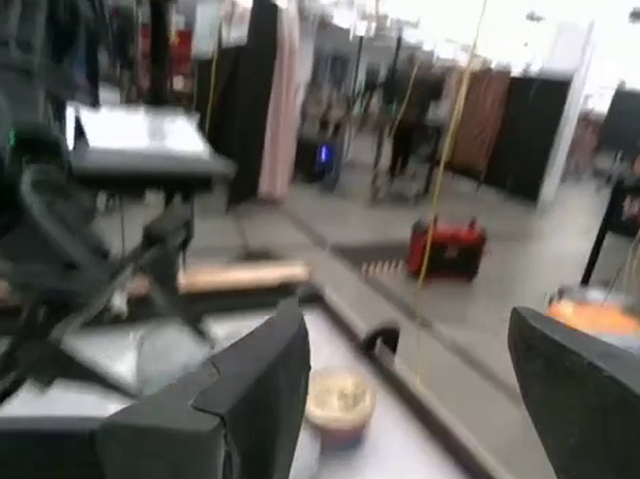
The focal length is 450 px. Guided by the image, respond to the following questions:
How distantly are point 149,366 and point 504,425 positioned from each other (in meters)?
1.704

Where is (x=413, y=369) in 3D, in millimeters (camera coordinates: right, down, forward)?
(447, 621, 2099)

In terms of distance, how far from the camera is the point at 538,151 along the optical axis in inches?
211.15

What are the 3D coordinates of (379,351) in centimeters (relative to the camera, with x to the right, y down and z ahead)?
(8.6, 15.9, 63.0)

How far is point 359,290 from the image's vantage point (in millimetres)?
2812

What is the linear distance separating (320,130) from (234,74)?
1881mm

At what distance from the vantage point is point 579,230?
490.3 cm

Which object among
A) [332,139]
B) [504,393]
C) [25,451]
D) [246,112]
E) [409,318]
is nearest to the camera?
[25,451]

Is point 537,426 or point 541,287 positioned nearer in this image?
point 537,426

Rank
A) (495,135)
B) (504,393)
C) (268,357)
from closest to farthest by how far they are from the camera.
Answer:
(268,357)
(504,393)
(495,135)

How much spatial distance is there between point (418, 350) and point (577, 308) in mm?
973

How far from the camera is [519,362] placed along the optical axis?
0.093m

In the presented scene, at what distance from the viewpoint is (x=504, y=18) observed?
5299mm

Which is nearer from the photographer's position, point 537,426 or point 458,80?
point 537,426

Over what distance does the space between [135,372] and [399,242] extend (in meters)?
3.321

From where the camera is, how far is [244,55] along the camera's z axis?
11.175 ft

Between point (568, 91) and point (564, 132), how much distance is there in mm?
491

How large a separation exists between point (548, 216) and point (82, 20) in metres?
5.621

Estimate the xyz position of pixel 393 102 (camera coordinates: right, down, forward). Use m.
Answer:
(0.798, -1.468, 4.771)

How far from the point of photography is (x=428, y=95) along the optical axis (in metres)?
4.566

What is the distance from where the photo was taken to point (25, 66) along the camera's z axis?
1.357 feet

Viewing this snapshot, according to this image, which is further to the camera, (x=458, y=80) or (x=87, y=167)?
(x=458, y=80)

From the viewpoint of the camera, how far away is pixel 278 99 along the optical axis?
12.349 ft
